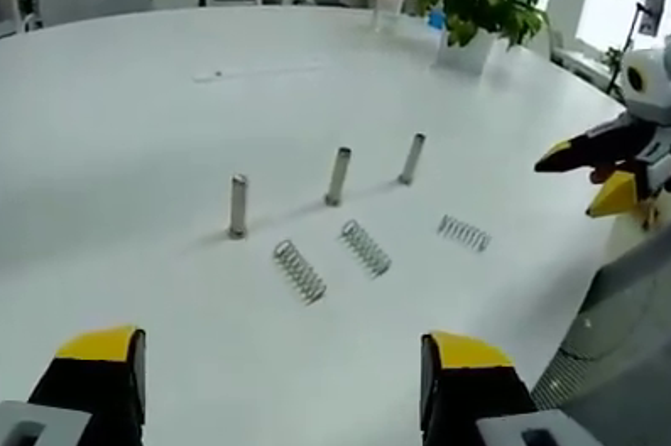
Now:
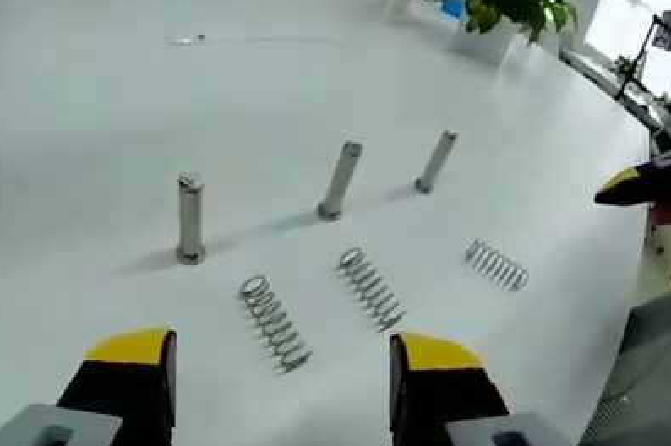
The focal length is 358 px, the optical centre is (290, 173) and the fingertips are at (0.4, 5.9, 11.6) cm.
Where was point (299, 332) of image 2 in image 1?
[318, 275]
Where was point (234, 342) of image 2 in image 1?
[271, 287]
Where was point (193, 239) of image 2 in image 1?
[240, 220]
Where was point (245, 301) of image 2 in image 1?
[279, 259]
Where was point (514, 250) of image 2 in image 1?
[479, 221]
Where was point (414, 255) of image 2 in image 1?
[398, 227]
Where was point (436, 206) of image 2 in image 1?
[417, 193]
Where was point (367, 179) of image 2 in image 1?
[360, 177]
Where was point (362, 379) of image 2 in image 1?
[363, 305]
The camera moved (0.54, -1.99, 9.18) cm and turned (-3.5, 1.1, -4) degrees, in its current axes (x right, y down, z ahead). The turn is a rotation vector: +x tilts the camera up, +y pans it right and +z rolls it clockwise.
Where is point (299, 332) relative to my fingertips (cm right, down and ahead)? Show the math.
Match in image 1: (318, 275)
Lens distortion: too large to triangulate
Estimated depth ≈ 17.6 cm
Right of the camera ≈ 0.5 cm
Down from the camera ≈ 8.4 cm
Offset = (right, down, depth) - fingertips = (0.5, 8.4, 17.6) - (0.4, 5.9, 11.6) = (0.1, 2.5, 6.0) cm
Between the fingers? no
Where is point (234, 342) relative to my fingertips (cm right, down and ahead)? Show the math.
Match in image 1: (271, 287)
Lens distortion: too large to triangulate
Estimated depth ≈ 16.5 cm
Right of the camera ≈ -2.9 cm
Down from the camera ≈ 8.5 cm
Offset = (right, down, depth) - fingertips = (-2.9, 8.5, 16.5) - (0.4, 5.9, 11.6) = (-3.3, 2.6, 4.9) cm
Between the fingers? no
